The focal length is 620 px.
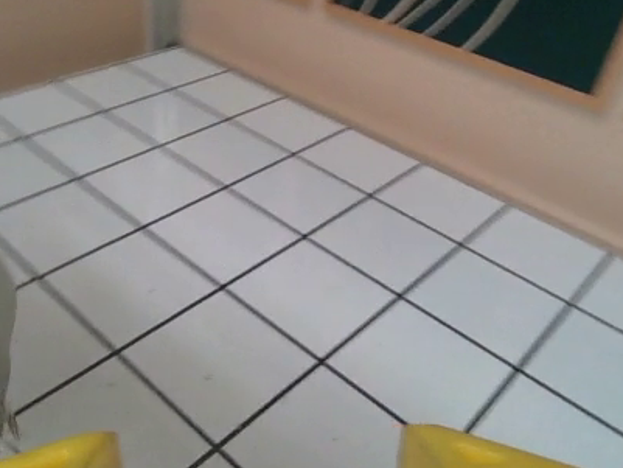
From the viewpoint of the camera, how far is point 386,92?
2.366 feet

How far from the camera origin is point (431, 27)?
0.66 metres

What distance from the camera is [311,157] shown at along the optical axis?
651 millimetres

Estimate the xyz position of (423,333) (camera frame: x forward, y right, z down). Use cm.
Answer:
(46.6, 8.2, 7.4)

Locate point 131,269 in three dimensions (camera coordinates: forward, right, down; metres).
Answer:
(0.472, -0.142, 0.028)

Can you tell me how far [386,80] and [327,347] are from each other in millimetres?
383

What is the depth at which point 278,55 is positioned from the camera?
31.58 inches

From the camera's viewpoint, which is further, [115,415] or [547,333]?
[547,333]

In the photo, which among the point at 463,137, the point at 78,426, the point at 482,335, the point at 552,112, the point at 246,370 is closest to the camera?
the point at 78,426

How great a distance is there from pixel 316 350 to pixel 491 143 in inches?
13.42

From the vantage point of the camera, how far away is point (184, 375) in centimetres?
39.9

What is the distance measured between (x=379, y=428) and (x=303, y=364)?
0.216ft

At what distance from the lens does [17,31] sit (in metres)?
0.73

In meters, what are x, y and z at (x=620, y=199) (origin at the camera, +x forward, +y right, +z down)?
(0.603, 0.286, -0.032)

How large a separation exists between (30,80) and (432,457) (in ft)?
2.69

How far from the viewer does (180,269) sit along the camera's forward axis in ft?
1.58

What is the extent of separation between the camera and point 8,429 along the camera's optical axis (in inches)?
13.55

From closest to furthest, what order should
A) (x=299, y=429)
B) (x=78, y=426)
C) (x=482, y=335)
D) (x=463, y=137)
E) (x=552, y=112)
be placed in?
(x=78, y=426) → (x=299, y=429) → (x=482, y=335) → (x=552, y=112) → (x=463, y=137)

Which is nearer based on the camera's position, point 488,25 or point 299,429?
point 299,429

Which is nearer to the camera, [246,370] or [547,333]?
[246,370]

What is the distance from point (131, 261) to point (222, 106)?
11.79 inches

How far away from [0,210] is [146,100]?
0.847ft

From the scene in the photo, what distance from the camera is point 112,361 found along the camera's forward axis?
1.307ft
